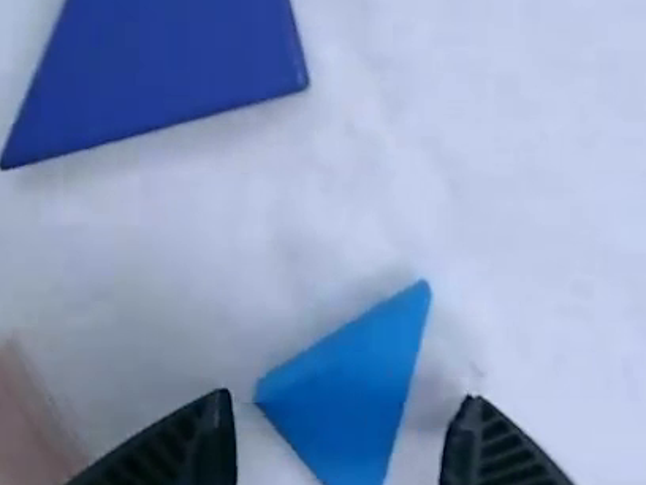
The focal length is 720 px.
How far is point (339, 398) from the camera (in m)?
0.130
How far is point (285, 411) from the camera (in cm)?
13.1
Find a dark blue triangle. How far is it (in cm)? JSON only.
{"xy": [176, 30], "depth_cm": 11.0}
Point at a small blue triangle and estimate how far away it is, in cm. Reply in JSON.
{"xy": [334, 400], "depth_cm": 13.0}
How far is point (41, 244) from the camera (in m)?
0.132
